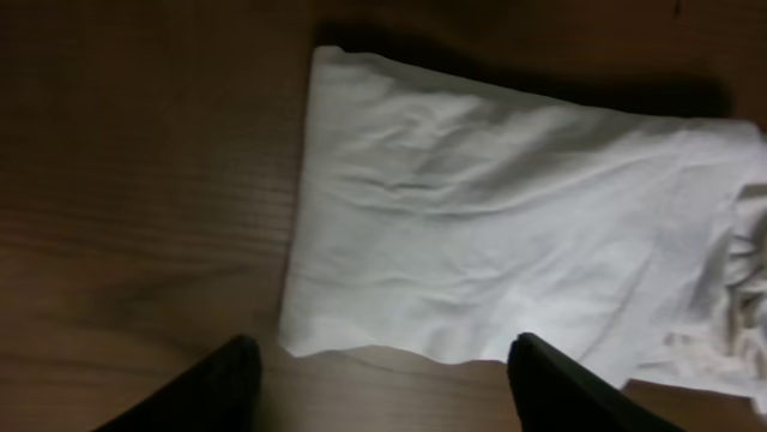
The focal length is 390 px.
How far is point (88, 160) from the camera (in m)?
0.183
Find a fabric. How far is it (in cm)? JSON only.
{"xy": [512, 211], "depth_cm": 16.8}
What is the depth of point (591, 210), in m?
0.171
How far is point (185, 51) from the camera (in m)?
0.168
